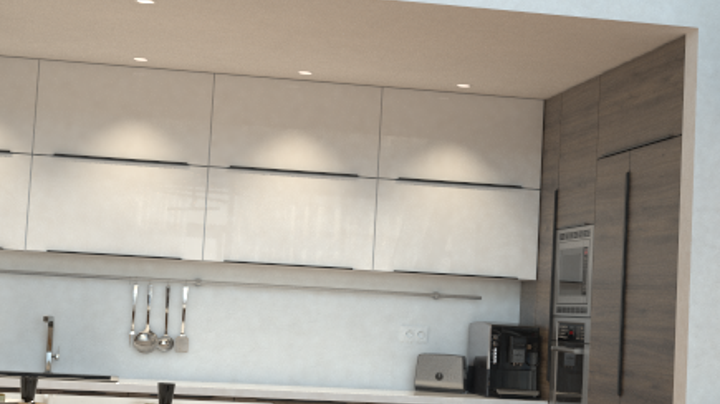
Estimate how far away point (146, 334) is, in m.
7.478
